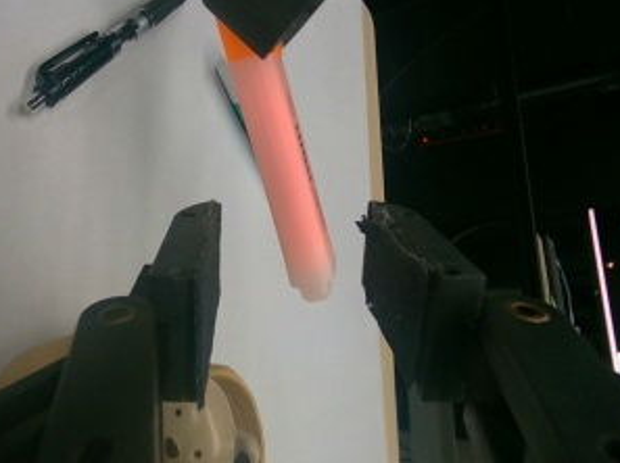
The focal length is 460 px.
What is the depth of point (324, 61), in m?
0.437
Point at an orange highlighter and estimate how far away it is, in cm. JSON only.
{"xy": [257, 74], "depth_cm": 12.4}
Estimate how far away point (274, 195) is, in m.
0.135
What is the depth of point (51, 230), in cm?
18.8
